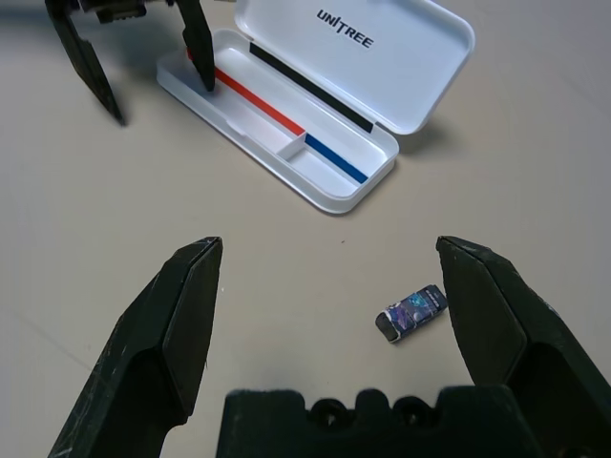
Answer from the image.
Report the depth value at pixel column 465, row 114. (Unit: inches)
13.9 inches

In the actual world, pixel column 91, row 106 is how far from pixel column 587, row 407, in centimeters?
31.9 centimeters

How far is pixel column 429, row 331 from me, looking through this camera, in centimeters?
22.8 centimeters

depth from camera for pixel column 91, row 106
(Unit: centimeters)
27.7 centimeters

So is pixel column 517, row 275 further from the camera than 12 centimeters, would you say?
no

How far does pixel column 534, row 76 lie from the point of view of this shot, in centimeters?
41.0 centimeters

